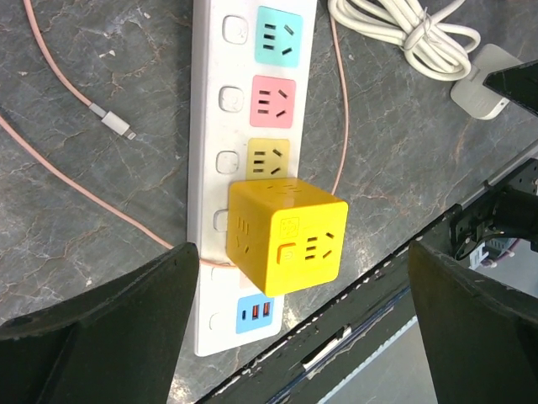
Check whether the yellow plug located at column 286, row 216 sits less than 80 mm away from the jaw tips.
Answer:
Yes.
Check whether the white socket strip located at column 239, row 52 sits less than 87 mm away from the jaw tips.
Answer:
No.
